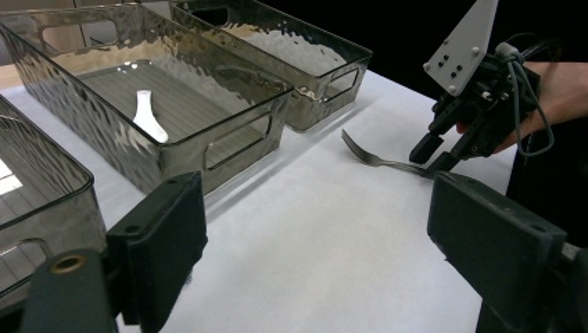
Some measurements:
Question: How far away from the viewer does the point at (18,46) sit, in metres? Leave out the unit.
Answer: 0.278

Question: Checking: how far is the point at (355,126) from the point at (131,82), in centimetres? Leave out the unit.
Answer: 30.1

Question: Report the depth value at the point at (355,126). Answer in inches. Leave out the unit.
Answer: 16.3

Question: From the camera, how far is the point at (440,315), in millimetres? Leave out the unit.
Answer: 232

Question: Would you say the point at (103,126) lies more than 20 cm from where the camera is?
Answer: yes

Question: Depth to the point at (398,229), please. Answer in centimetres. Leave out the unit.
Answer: 29.0

